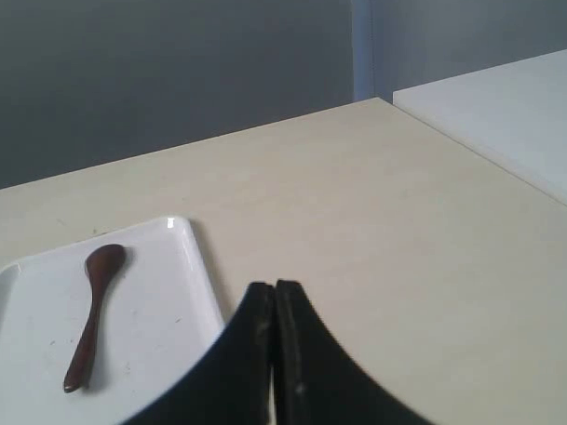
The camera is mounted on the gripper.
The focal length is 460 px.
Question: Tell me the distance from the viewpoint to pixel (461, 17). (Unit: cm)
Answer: About 82.2 cm.

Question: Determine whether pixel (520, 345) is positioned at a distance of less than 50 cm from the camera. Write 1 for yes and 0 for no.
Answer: 1

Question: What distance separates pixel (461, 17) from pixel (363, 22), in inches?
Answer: About 8.0 in.

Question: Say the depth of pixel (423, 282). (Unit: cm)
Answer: About 38.1 cm.

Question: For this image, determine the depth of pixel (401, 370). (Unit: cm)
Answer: About 31.6 cm.

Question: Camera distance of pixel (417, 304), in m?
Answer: About 0.362 m.

